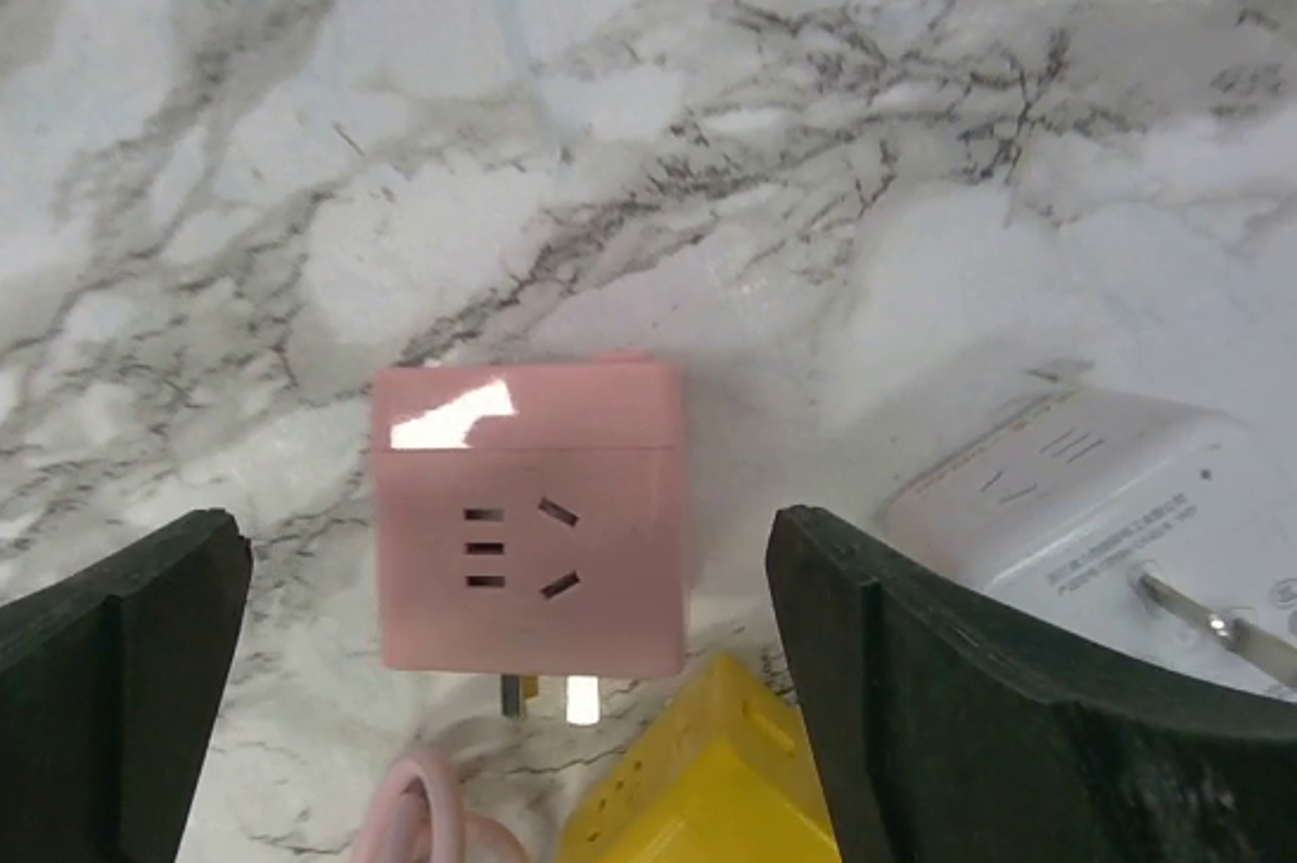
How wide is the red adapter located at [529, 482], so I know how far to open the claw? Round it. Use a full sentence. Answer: The red adapter located at [529, 482] is approximately 2 inches in width.
